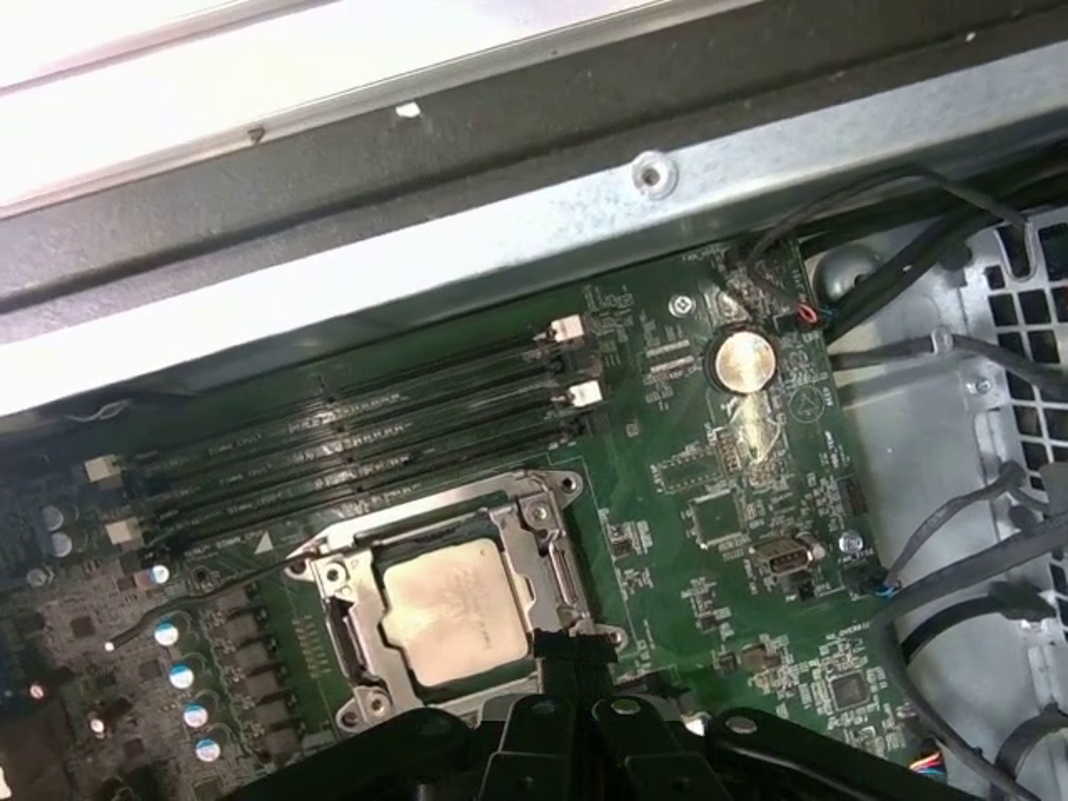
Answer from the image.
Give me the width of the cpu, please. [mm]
45mm

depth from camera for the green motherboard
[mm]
226mm

